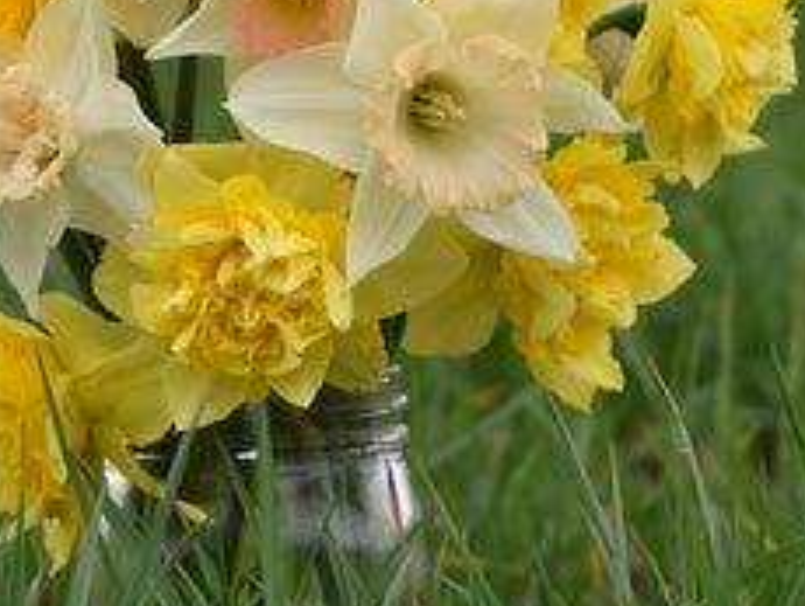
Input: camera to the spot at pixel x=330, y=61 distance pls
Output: 84.7cm
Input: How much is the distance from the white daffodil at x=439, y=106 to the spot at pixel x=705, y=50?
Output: 7.4cm
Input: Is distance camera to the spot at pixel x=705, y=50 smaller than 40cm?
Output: no
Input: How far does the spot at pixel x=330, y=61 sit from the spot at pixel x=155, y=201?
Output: 6.2cm
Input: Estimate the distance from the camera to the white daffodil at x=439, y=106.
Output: 83.6cm
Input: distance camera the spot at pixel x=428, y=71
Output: 83.4cm
